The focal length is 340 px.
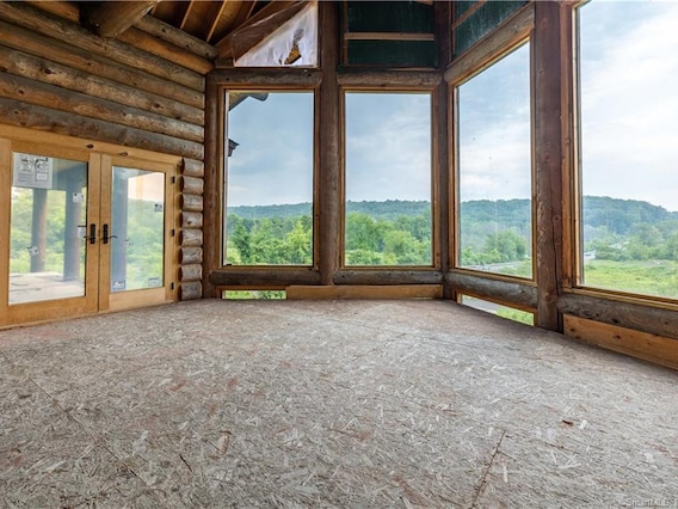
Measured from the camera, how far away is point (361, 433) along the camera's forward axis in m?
1.65

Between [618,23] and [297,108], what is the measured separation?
4.05m

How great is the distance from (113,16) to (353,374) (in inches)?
184

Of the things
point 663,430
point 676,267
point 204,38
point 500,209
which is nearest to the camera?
point 663,430

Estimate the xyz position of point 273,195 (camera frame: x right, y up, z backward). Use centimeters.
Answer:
(-106, 96, -553)

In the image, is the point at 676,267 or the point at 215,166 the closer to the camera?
the point at 676,267

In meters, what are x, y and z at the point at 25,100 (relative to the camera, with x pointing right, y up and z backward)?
(-3.38, 1.66, -3.67)

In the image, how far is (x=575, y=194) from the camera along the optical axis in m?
3.41

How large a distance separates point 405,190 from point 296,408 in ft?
14.0

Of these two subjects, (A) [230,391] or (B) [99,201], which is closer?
(A) [230,391]

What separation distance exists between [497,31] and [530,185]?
2.04 m

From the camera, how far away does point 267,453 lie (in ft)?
4.89

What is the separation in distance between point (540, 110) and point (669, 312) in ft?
7.35

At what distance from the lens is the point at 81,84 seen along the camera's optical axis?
4.08 metres

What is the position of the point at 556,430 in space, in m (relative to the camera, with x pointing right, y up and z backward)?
(1.08, -0.87, -1.69)

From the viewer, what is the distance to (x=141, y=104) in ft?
15.2

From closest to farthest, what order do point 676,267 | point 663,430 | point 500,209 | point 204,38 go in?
point 663,430, point 676,267, point 500,209, point 204,38

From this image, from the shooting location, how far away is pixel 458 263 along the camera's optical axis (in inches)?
208

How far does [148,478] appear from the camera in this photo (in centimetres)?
132

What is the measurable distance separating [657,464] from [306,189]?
16.1 feet

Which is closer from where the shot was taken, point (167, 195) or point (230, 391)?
point (230, 391)

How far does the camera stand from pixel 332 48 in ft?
17.9

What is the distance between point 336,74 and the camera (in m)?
5.45
